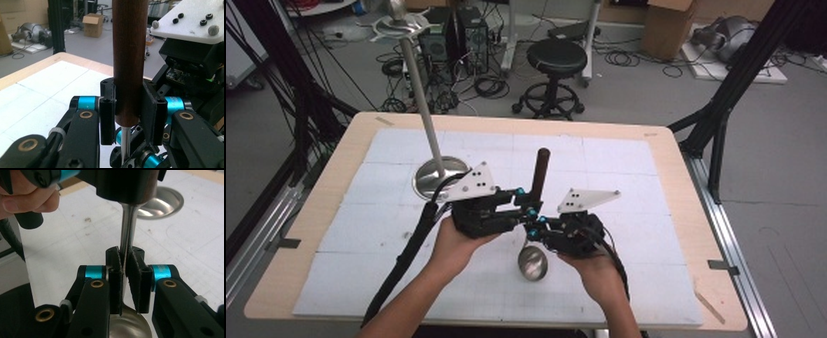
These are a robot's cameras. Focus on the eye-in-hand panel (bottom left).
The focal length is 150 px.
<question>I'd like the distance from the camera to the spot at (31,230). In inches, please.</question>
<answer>15.6 in.</answer>
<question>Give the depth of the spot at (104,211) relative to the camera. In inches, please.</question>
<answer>15.7 in.</answer>
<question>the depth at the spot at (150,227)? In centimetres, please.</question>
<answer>33.0 cm.</answer>
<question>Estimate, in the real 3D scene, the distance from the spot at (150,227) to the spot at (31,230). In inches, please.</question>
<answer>11.9 in.</answer>
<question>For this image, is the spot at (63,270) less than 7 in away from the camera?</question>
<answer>No.</answer>
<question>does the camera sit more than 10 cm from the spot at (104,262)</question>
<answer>Yes.</answer>
